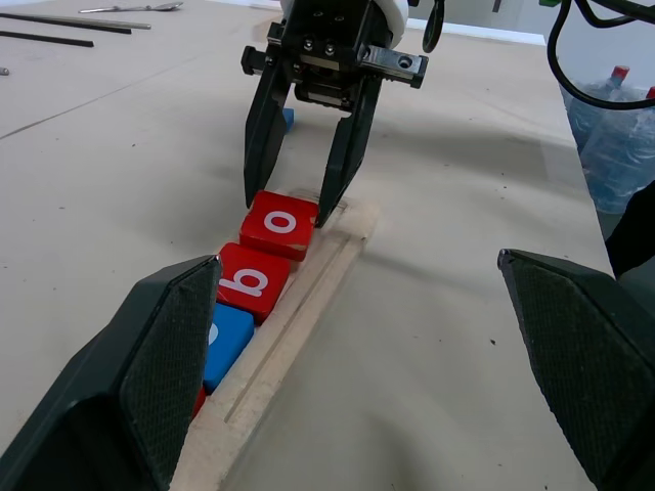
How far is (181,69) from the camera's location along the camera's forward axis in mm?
400

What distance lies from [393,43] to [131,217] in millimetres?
164

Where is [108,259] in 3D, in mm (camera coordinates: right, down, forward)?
(-101, 7, 184)

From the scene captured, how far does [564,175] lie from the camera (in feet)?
0.93

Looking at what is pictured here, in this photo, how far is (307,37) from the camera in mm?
182

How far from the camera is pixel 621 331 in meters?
0.06

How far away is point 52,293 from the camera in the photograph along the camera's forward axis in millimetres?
164

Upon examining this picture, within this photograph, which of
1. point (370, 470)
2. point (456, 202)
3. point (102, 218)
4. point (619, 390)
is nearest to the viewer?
point (619, 390)

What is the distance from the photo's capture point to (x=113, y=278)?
17.4 cm

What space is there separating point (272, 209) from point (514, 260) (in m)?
0.12

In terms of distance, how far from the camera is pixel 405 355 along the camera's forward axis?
0.15 m

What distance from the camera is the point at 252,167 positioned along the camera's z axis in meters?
0.19

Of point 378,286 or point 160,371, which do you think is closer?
point 160,371

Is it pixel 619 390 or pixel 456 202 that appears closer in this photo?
pixel 619 390

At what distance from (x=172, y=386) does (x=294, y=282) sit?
106mm

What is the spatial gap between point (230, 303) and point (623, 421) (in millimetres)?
126

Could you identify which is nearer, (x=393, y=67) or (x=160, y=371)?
(x=160, y=371)

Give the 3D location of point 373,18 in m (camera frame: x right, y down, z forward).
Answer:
(0.021, -0.104, 0.183)

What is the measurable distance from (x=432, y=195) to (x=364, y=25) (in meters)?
0.11

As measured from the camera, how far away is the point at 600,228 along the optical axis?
23.3 cm

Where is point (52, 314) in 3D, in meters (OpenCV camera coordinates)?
(-0.108, 0.027, 0.155)

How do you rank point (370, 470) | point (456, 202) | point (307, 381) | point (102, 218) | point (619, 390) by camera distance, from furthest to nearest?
point (456, 202)
point (102, 218)
point (307, 381)
point (370, 470)
point (619, 390)

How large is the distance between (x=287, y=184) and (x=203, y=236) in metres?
0.07
